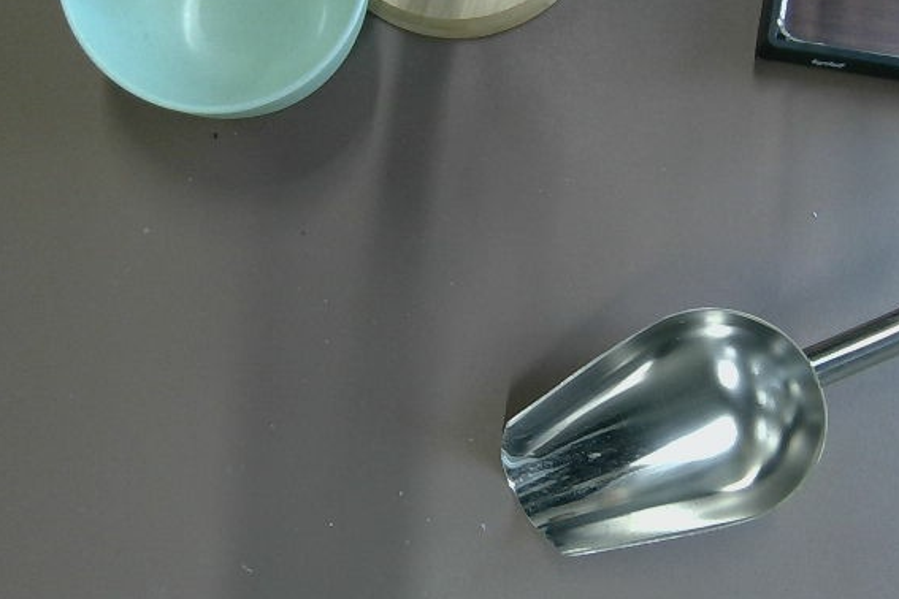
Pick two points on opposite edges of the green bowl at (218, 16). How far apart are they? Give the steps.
Real size ~ 12.1 cm
Edges: (72, 31), (359, 31)
Size in pixels = 359 - 72 = 287 px
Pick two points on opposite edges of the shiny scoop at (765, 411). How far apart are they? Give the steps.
Real size ~ 8.6 cm
Edges: (742, 312), (785, 496)
Size in pixels = sqrt((785 - 742)**2 + (496 - 312)**2) = 189 px
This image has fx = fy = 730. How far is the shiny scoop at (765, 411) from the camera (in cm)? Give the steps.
Distance from the camera = focal length * real size / size in pixels = 730 * 8.6 / 189 = 33.2 cm
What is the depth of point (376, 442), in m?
0.363
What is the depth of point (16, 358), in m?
0.363
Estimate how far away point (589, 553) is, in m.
0.362
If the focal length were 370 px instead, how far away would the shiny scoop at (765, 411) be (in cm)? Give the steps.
Distance from the camera = focal length * real size / size in pixels = 370 * 8.6 / 189 = 16.8 cm
